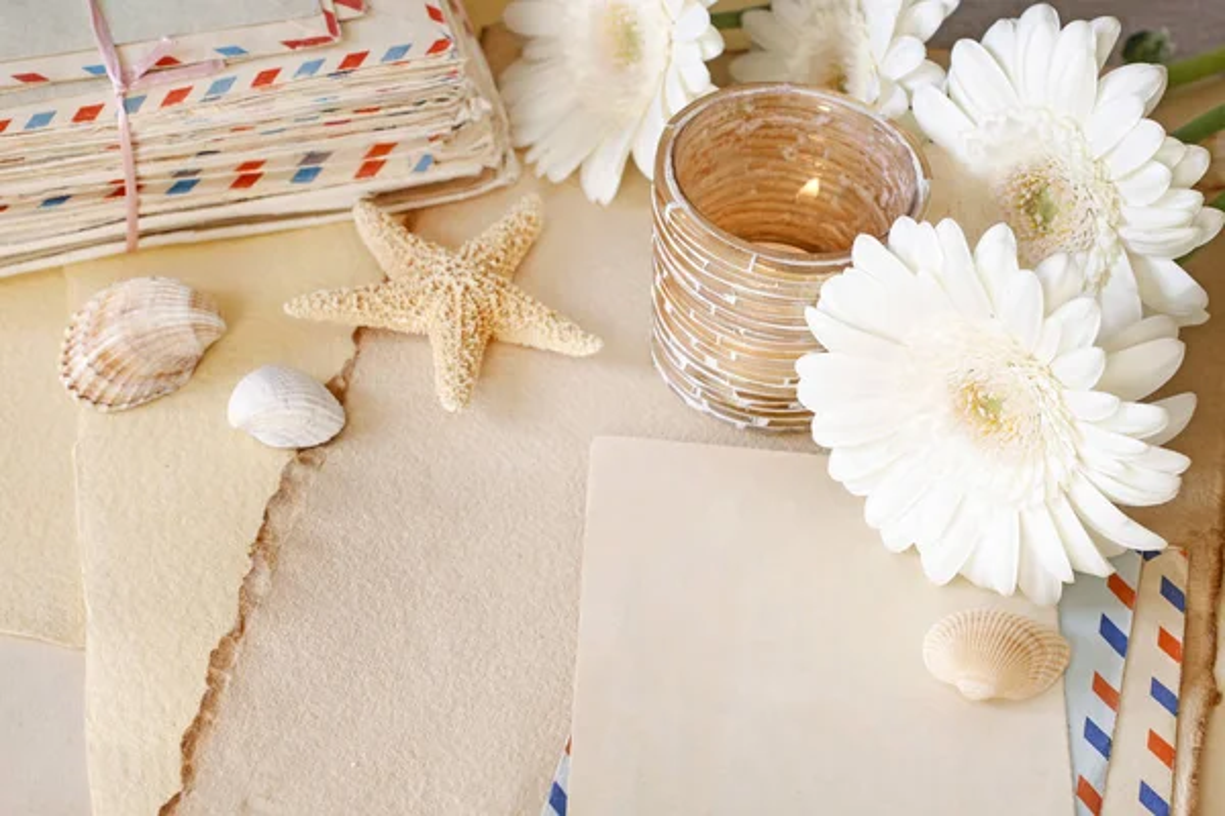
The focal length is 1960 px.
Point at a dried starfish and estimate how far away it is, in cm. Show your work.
Position in the image: (450, 298)
Endpoints: (295, 298), (601, 343)
Size in the image = √((601 − 295)² + (343 − 298)²) = 309 px
True size ≈ 8.9 cm
Distance from the camera = focal length × true size / size in the image = 1960 × 8.9 / 309 = 56.5 cm
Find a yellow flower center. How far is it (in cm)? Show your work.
Position in the image: (1048, 211)
Endpoints: (1013, 168), (1081, 251)
Size in the image = √((1081 − 1013)² + (251 − 168)²) = 107 px
True size ≈ 2.8 cm
Distance from the camera = focal length × true size / size in the image = 1960 × 2.8 / 107 = 51.3 cm
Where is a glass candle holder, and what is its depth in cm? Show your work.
Position in the image: (762, 235)
Endpoints: (697, 406), (823, 92)
Size in the image = √((823 − 697)² + (406 − 92)²) = 338 px
True size ≈ 9.3 cm
Distance from the camera = focal length × true size / size in the image = 1960 × 9.3 / 338 = 53.9 cm
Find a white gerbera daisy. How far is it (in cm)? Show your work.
Position in the image: (989, 411)
Endpoints: (829, 280), (1164, 545)
Size in the image = √((1164 − 829)² + (545 − 280)²) = 427 px
True size ≈ 10.7 cm
Distance from the camera = focal length × true size / size in the image = 1960 × 10.7 / 427 = 49.1 cm
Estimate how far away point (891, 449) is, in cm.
50.2
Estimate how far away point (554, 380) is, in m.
0.567
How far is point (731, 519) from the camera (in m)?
0.534
